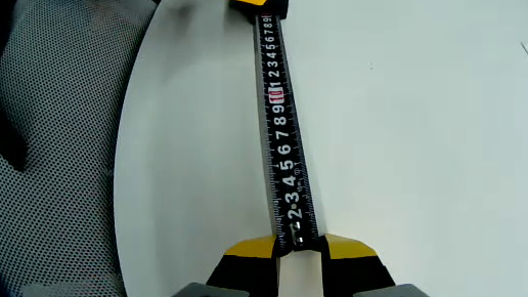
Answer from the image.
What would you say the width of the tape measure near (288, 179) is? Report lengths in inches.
about 0.9in
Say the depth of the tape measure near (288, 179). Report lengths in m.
about 0.120m
